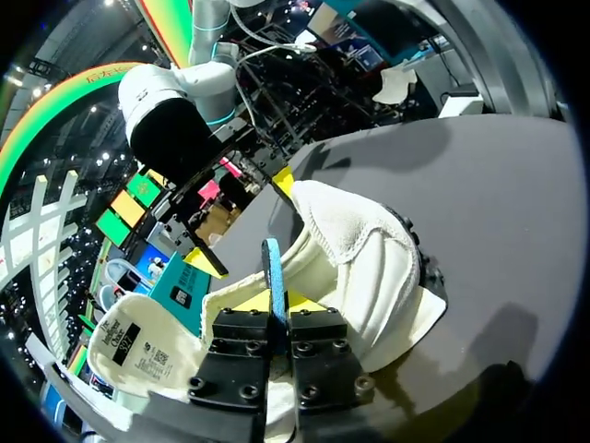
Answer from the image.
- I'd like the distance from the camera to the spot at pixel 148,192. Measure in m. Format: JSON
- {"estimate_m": 5.910}
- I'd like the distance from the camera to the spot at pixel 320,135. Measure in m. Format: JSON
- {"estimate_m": 2.301}
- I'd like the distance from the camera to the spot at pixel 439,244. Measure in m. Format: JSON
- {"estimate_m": 0.128}
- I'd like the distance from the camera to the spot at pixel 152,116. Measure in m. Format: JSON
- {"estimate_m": 0.106}
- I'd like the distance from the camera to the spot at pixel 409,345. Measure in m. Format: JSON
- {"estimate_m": 0.092}
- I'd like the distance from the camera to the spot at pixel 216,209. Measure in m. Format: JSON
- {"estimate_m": 3.278}
